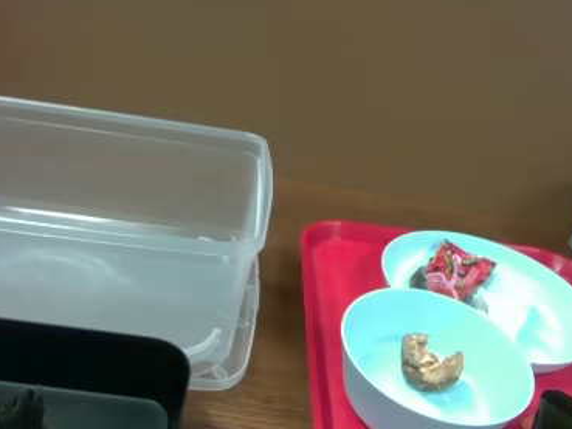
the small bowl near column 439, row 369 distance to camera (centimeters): 32
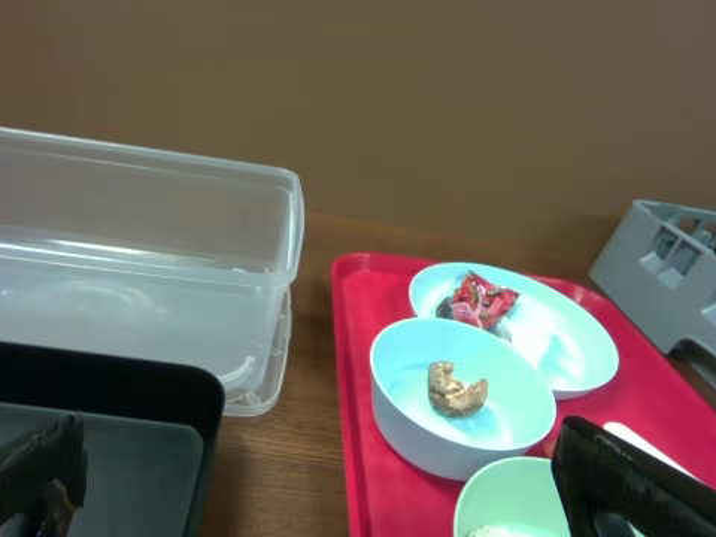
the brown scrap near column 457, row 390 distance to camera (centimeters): 34
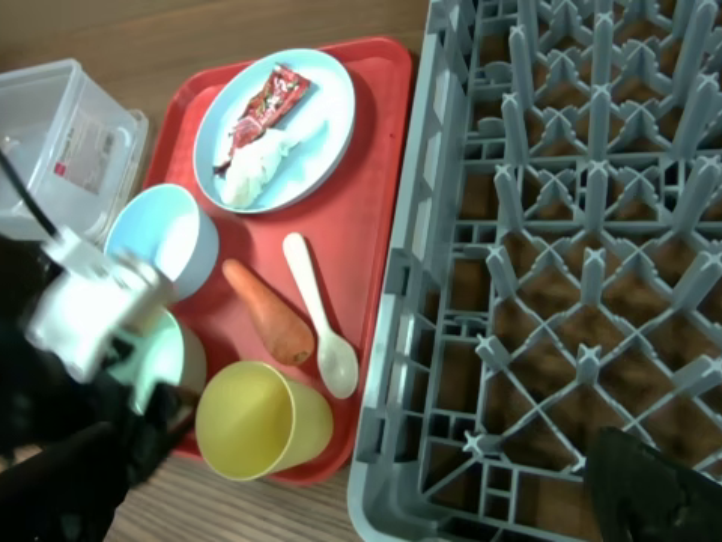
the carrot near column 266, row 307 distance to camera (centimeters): 41
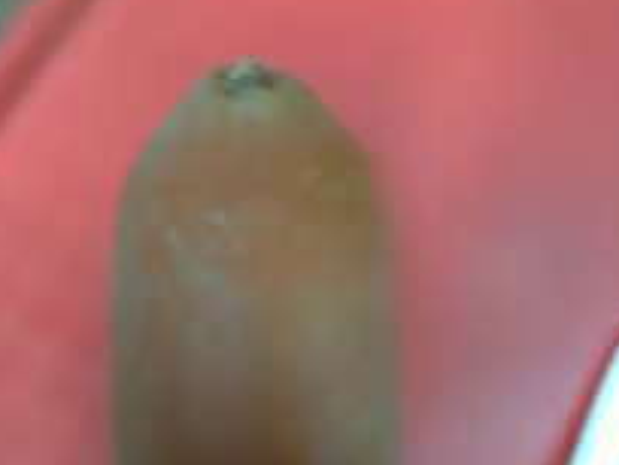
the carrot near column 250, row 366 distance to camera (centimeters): 8
